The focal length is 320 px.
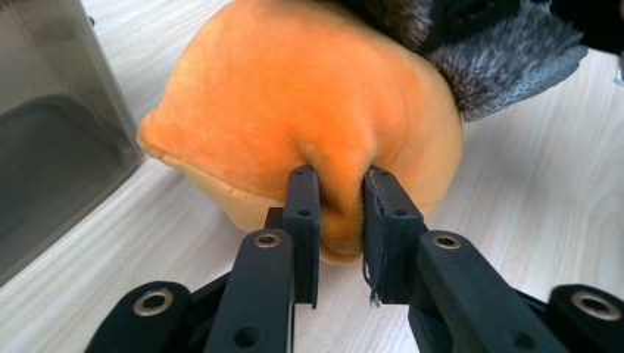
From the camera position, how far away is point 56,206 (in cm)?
18.4

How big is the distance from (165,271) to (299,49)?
13.1 centimetres

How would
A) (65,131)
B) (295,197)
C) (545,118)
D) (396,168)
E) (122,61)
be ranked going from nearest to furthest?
(295,197) < (396,168) < (65,131) < (545,118) < (122,61)

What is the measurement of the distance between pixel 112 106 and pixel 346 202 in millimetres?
145

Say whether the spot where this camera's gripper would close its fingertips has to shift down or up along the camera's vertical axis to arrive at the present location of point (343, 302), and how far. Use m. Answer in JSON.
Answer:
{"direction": "down", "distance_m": 0.056}

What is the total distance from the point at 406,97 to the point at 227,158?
0.227 ft

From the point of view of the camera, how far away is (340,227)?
0.324 ft

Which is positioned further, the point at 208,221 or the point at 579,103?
the point at 579,103

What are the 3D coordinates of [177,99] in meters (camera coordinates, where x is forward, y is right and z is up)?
(0.120, -0.051, 0.029)

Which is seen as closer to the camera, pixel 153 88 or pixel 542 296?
pixel 542 296

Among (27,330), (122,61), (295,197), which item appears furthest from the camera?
(122,61)

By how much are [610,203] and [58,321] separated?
1.036 feet

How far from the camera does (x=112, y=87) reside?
16.6 cm

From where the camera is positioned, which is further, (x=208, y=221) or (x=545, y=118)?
(x=545, y=118)

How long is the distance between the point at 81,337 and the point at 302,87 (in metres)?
0.153

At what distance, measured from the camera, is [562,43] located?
111 millimetres

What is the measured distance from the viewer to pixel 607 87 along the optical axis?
0.871 feet

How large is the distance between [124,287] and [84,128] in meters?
0.127

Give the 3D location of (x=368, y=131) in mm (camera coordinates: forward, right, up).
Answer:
(104, 18, 15)

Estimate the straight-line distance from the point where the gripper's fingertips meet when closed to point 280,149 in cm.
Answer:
2.7

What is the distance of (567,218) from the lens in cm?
19.1

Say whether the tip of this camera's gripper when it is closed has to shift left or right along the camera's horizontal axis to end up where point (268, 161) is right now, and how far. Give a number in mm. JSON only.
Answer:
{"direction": "left", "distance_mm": 25}

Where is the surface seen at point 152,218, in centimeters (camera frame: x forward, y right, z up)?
(18.6, -9.3, -2.4)

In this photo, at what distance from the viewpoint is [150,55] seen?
0.278 meters

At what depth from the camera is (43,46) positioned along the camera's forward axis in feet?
0.419

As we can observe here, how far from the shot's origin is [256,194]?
4.67 inches

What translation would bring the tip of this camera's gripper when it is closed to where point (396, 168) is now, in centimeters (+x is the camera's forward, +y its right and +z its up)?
(0.0, 2.1, 1.0)
